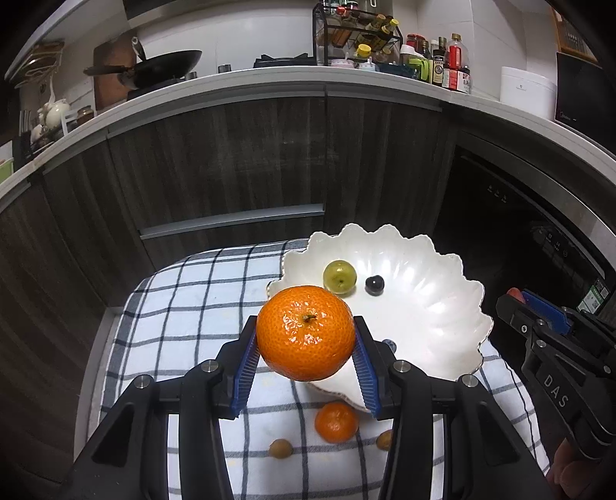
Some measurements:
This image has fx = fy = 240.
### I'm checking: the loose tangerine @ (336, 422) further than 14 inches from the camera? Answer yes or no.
No

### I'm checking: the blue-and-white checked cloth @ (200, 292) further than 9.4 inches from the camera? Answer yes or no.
Yes

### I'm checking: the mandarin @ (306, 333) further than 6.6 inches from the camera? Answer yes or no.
No

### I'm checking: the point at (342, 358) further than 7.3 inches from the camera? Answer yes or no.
No

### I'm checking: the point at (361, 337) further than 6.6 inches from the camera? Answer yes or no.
No

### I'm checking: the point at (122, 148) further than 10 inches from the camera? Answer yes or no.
Yes

